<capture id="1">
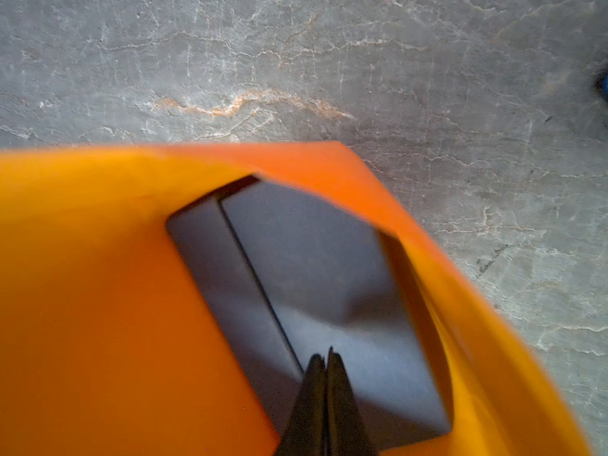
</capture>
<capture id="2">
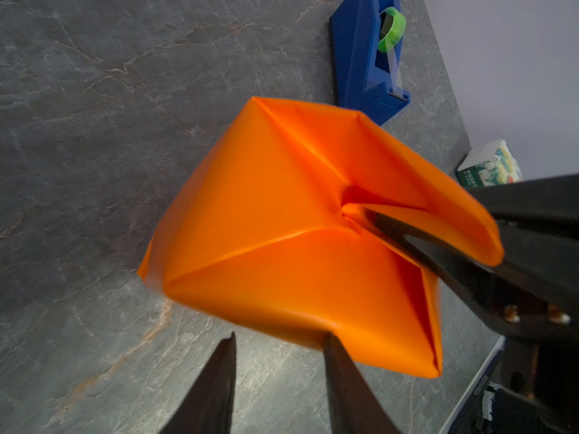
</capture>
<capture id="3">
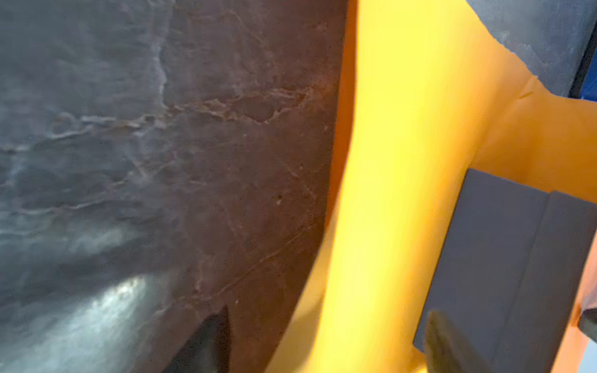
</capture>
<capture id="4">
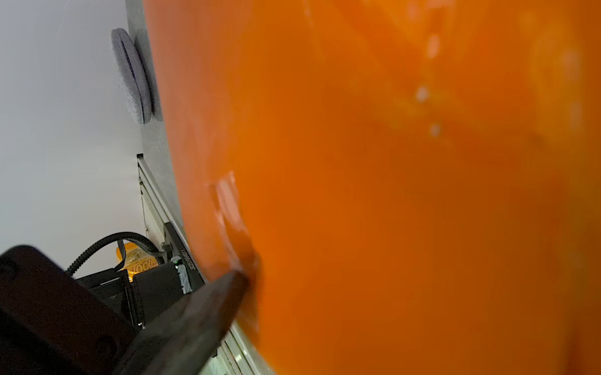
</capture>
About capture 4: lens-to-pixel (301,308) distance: 3.1 inches
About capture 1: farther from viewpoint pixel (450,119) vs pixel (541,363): Pixel (541,363)
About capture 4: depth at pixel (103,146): 25.2 inches
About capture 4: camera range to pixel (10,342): 4.8 inches
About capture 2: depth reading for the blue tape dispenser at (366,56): 11.1 inches
